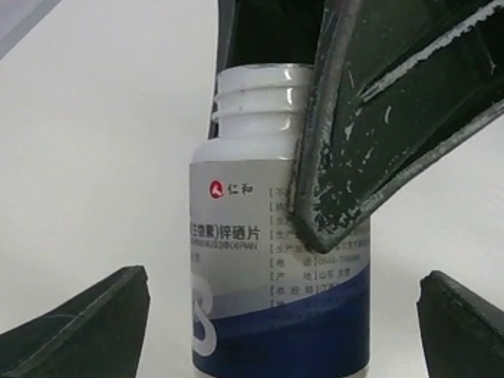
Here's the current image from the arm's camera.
end effector tip to the white pill bottle at (256, 328) distance ... 2 cm
